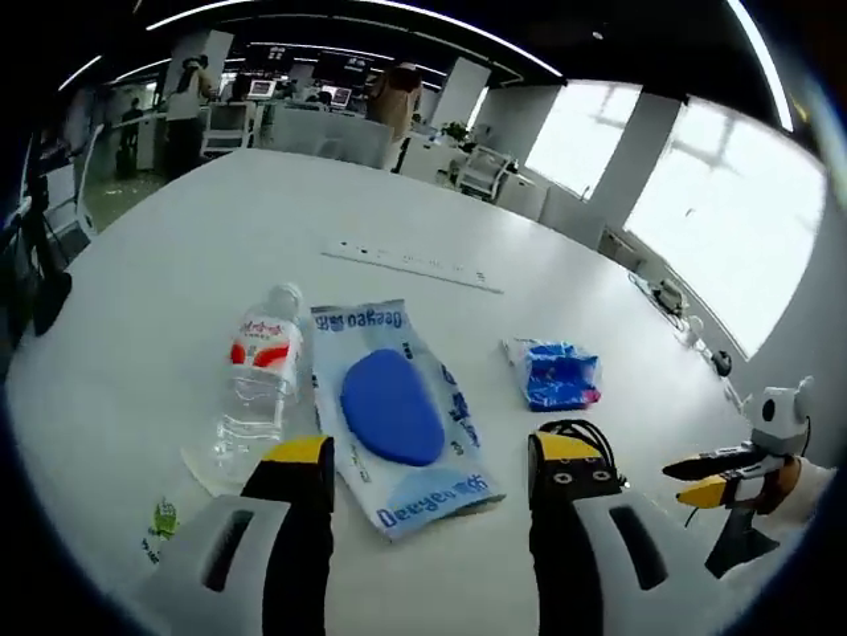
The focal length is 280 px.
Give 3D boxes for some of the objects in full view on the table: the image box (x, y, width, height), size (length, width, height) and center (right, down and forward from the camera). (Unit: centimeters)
- white blue wipes package: [312, 299, 192, 240], [20.7, 12.4, 2.6], [-2.3, 6.8, 22.0] cm

